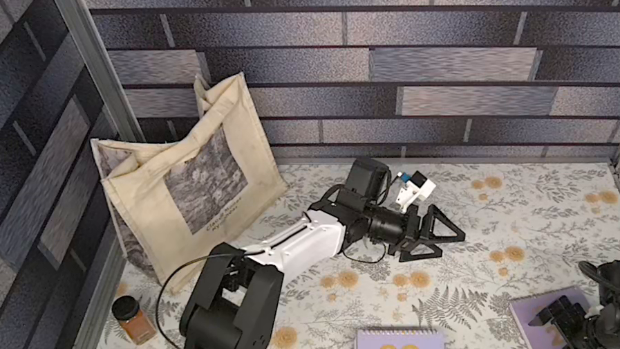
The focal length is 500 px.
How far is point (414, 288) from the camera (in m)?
1.01
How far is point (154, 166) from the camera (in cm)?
84.5
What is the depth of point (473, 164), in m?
1.24
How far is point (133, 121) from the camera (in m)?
1.18
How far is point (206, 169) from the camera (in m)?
0.97
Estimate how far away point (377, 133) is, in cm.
122.6
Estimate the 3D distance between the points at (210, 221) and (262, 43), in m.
0.38
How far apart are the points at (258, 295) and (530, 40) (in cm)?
80.0
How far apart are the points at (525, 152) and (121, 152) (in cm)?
92.3
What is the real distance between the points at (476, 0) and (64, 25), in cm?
79.0
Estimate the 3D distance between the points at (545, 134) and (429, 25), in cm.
42.8
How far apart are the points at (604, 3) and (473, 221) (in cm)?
50.5
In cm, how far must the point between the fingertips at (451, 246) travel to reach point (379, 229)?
13.8
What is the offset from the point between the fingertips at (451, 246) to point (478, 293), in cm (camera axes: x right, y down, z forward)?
7.9, 10.6, 13.4
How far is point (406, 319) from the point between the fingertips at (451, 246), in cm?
19.2
